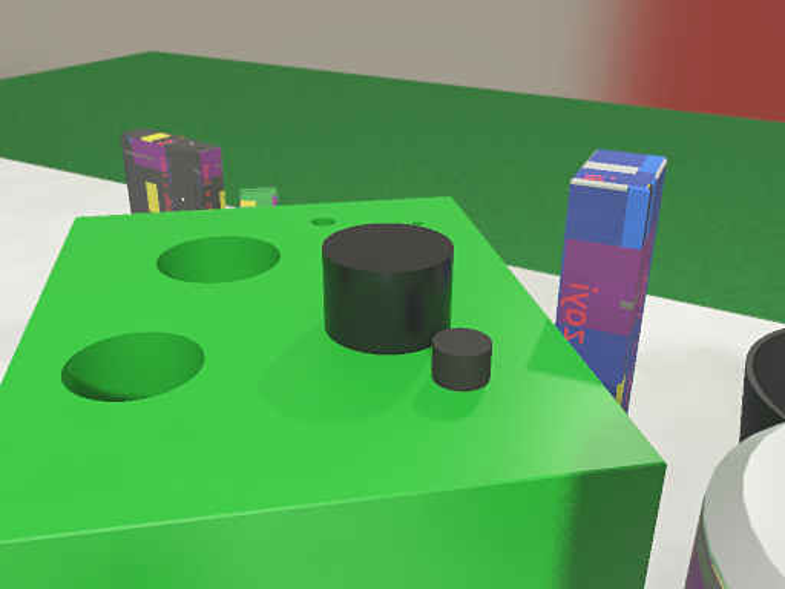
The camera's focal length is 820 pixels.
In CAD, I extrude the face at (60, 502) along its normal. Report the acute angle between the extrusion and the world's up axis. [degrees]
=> 0°.
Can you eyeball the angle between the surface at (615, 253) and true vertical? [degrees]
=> 0°.
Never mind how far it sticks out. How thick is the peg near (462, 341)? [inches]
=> 0.6 in.
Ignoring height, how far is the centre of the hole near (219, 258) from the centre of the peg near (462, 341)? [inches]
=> 4.4 in.
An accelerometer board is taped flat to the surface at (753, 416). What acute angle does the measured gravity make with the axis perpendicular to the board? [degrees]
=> 84°.
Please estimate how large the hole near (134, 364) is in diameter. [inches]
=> 1.5 in.
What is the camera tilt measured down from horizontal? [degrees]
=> 25°.
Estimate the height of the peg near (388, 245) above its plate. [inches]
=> 1.0 in.
